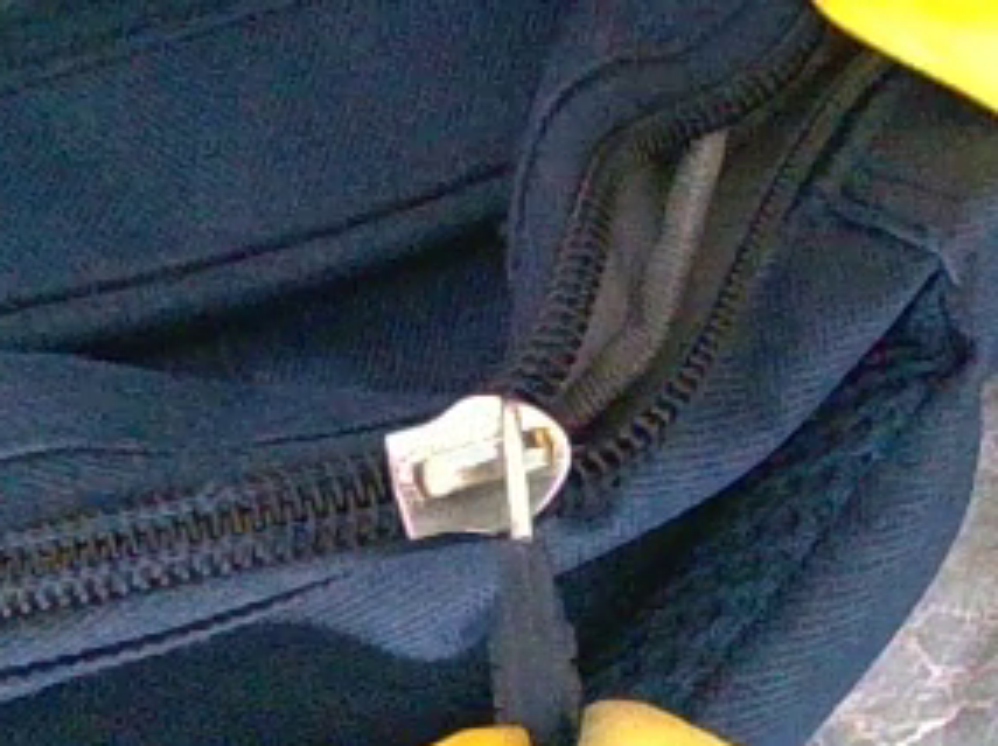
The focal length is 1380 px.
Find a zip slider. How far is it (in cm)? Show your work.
Pixel: (481, 471)
Opposite edges: (390, 467), (569, 467)
Apparent span = 569 - 390 = 179 px
Real span ≈ 1.7 cm
Distance = focal length · real span / apparent span = 1380 · 1.7 / 179 = 13.1 cm
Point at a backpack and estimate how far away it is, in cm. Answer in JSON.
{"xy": [113, 19], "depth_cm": 16.1}
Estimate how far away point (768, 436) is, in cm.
14.6
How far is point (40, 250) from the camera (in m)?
0.160
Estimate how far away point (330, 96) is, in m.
0.164
